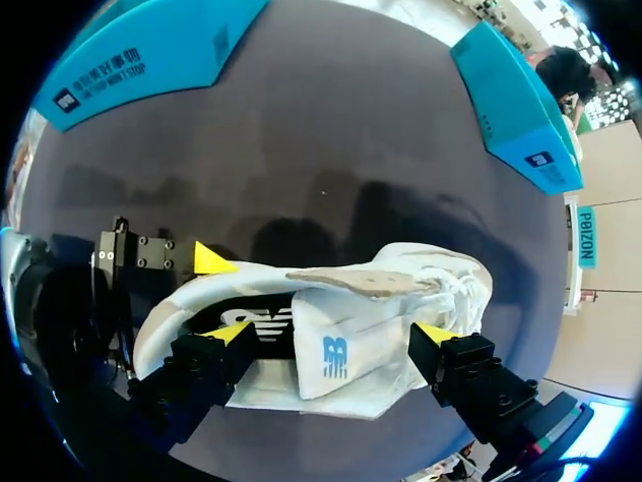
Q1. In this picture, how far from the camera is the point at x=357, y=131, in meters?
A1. 0.21 meters

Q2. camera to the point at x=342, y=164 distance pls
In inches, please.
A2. 8 inches

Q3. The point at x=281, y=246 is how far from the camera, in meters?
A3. 0.18 meters

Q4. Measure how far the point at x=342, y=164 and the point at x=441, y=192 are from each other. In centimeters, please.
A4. 13 centimeters

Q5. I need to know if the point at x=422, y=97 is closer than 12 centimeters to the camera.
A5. no

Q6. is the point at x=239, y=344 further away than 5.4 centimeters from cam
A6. yes

